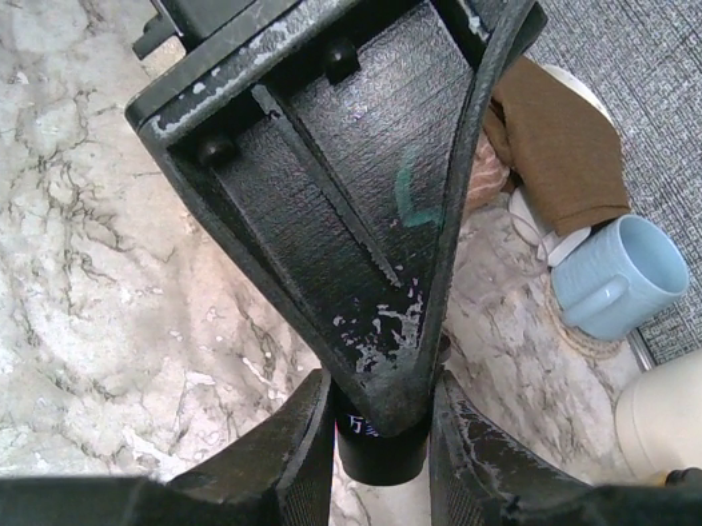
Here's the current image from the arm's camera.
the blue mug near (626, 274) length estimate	13 centimetres
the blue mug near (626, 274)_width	9 centimetres
